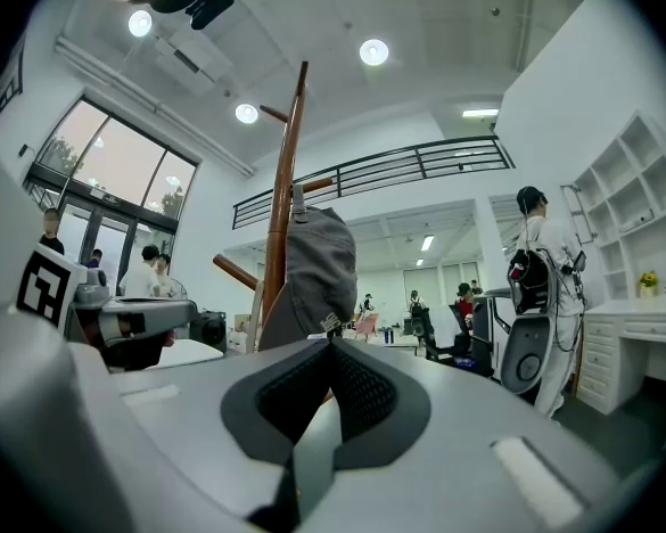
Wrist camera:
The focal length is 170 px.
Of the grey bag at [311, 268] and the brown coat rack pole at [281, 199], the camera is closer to the grey bag.
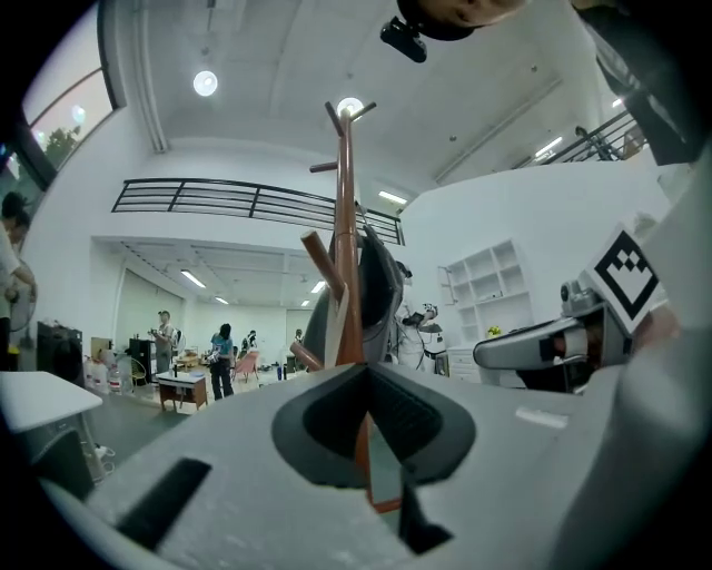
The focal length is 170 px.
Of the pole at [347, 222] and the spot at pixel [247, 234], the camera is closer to the pole at [347, 222].
